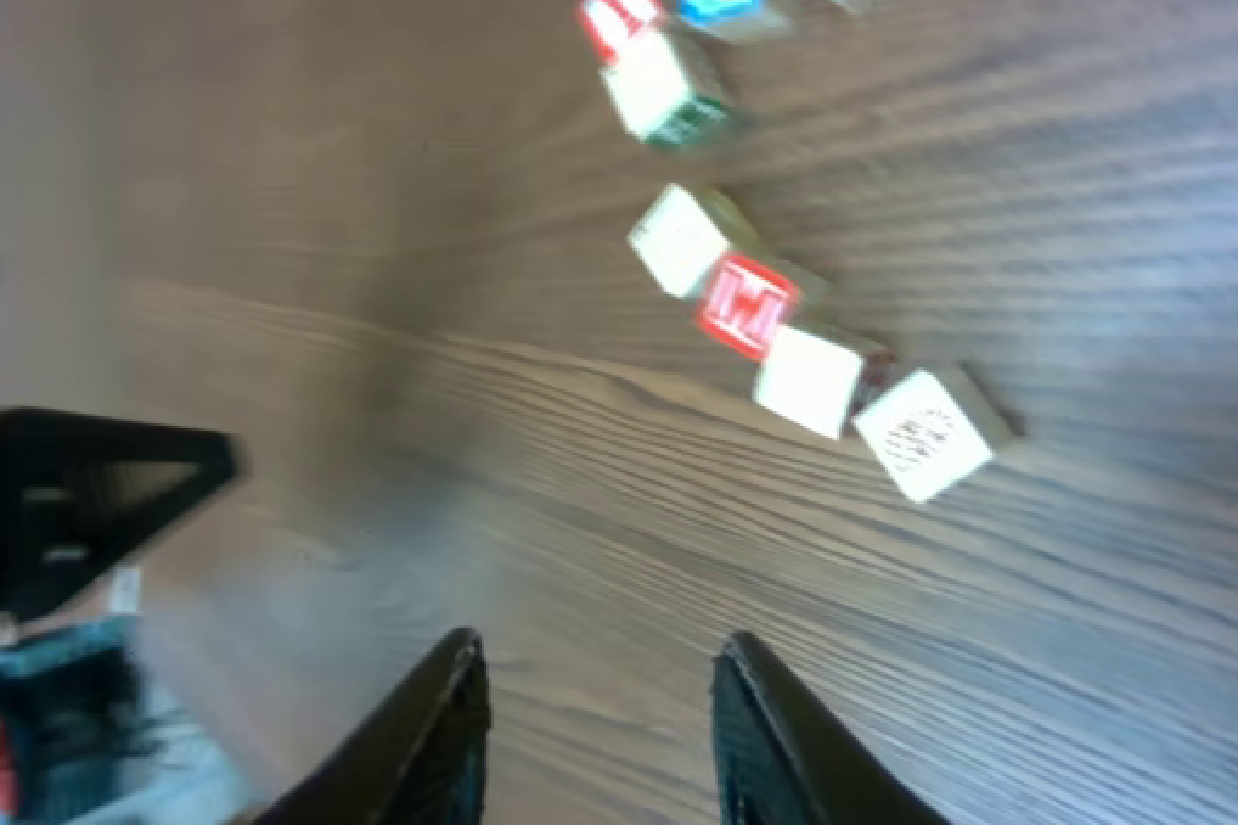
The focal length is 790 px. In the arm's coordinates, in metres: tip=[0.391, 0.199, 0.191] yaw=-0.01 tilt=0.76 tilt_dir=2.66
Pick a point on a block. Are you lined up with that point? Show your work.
Block: at (935, 434)
Going straight down, the gripper lands at: (988, 460)
Gap right in the picture ≈ -0.014 m
Gap up in the picture ≈ 0.006 m
Picture right, in the arm's axes = (cos(yaw), sin(yaw)) = (cos(-0.01), sin(-0.01)) = (1.000, -0.010)
Picture up, in the arm's axes = (-sin(yaw), cos(yaw)) = (0.010, 1.000)
Move = gap right × picture right + gap up × picture up = -0.014 × (1.000, -0.010) + 0.006 × (0.010, 1.000) = (-0.014, 0.006) m
Target = tip + move = (0.391, 0.199) + (-0.014, 0.006) = (0.377, 0.205) m
Distance to move = √((-0.014)² + 0.006²) = 0.015 m
Lined up (within 0.02 m)? 0.015 < 0.02, so yes
